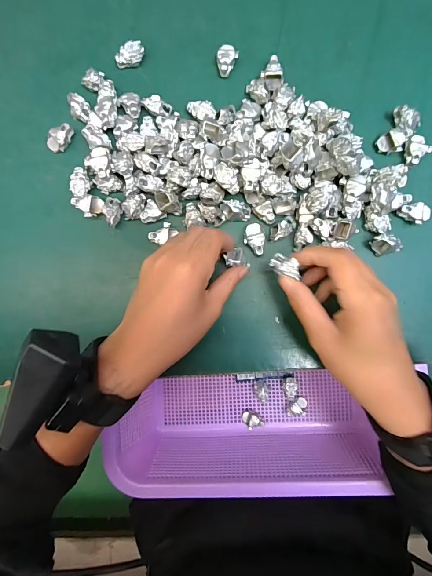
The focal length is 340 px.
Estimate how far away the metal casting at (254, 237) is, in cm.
27.4
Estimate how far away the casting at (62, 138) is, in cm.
29.1
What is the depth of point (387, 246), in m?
0.26
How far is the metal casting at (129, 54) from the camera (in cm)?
28.8
